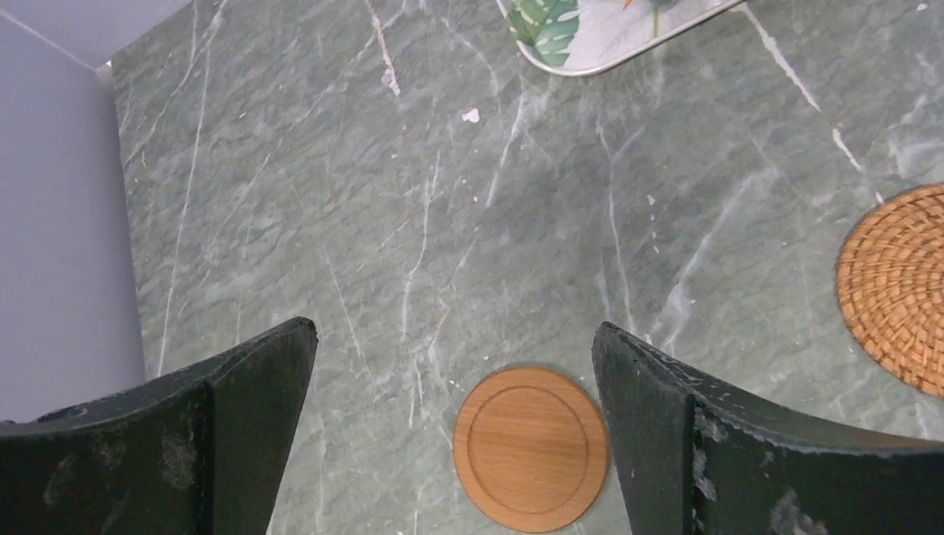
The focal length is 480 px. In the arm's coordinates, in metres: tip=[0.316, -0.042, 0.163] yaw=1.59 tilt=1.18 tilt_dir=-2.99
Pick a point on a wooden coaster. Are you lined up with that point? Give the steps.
Wooden coaster: at (531, 448)
Where the gripper would land, going straight down: (540, 364)
Gap right in the picture ~ -0.006 m
Gap up in the picture ~ -0.048 m
Picture right, in the arm's axes = (cos(yaw), sin(yaw)) = (cos(1.59), sin(1.59)) = (-0.019, 1.000)
Picture up, in the arm's axes = (-sin(yaw), cos(yaw)) = (-1.000, -0.019)
Move = gap right * picture right + gap up * picture up = -0.006 * (-0.019, 1.000) + (-0.048) * (-1.000, -0.019) = (0.048, -0.005) m
Target = tip + move = (0.316, -0.042) + (0.048, -0.005) = (0.364, -0.047) m
Distance to move = sqrt(0.048**2 + (-0.005)**2) = 0.048 m
Lined up (within 0.02 m)? 0.048 >= 0.02, so no
